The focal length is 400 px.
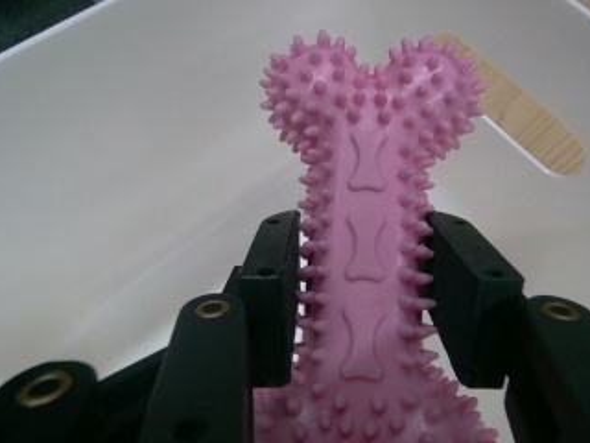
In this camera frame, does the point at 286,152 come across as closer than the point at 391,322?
No

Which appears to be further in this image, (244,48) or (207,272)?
(207,272)

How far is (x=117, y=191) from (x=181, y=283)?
0.240ft

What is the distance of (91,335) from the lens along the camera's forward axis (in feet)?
0.78

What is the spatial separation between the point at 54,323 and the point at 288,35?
7.62 inches

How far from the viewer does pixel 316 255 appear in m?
0.08

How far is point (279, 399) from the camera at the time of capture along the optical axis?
74mm

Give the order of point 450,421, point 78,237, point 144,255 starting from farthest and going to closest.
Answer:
point 144,255, point 78,237, point 450,421

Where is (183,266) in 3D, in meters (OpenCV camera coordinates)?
(-0.067, 0.027, 0.247)

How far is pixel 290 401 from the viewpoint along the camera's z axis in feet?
0.23

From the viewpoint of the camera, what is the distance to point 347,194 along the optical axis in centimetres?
8.2

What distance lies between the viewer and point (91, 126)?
0.536ft

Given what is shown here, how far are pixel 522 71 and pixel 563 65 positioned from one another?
0.02 meters

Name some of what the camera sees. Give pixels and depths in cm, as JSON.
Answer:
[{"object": "bone", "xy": [371, 277], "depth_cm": 7.7}]

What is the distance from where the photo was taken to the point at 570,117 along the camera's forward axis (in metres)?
0.14

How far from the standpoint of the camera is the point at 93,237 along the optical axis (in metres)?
0.21

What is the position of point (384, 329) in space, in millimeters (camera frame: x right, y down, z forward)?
(17, 20, 74)

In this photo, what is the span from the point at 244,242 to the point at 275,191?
3.8cm
